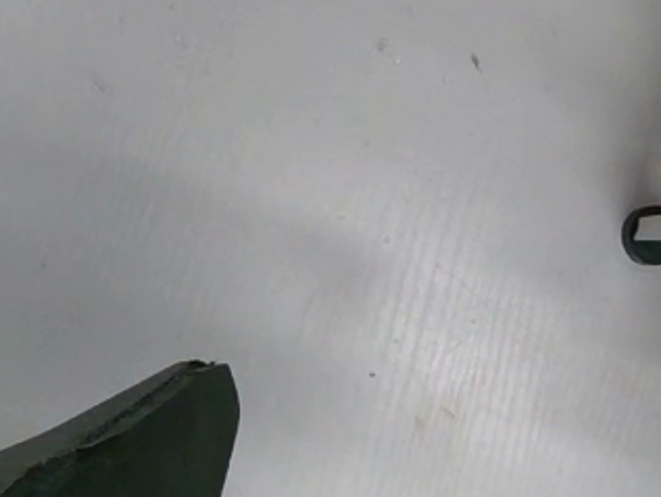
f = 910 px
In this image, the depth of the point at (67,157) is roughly 32.3 centimetres.
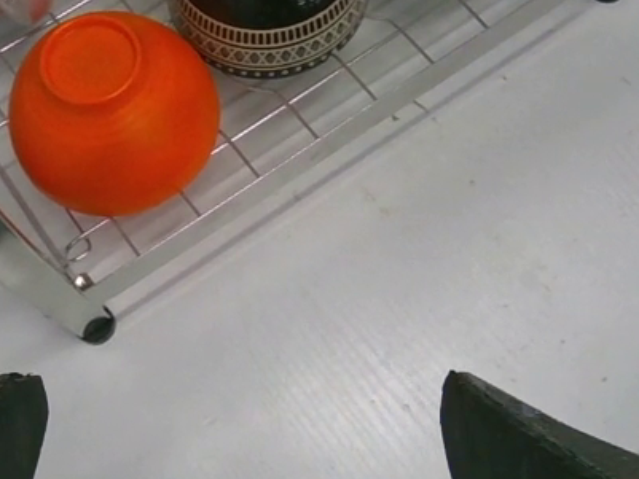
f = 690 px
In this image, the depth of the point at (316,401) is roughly 37.7 centimetres.
